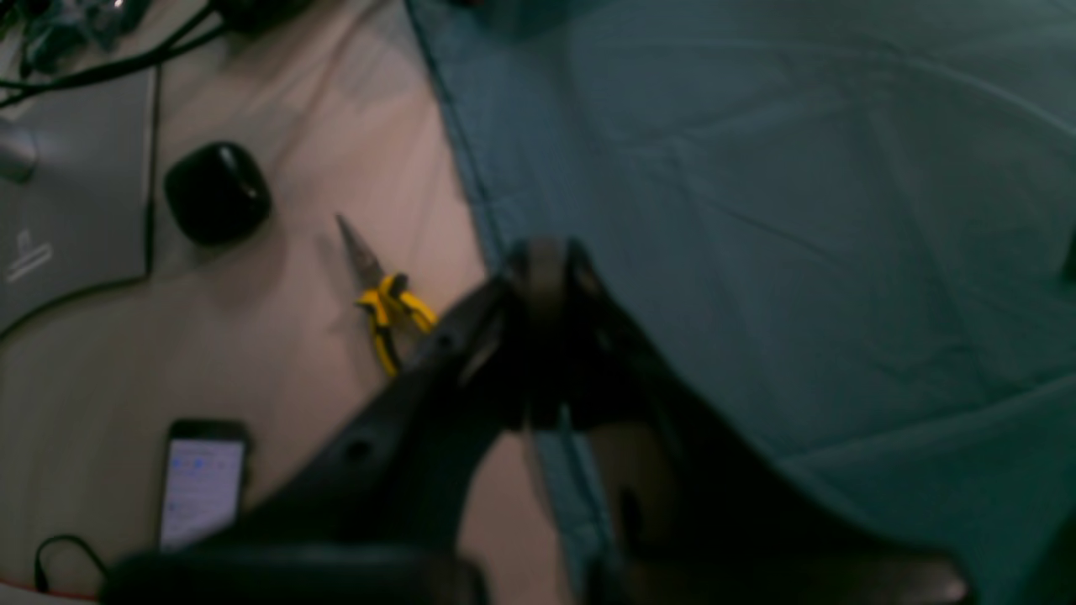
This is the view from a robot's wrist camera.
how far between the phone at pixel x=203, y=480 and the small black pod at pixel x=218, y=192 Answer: approx. 24.1 cm
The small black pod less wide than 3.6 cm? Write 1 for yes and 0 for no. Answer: 0
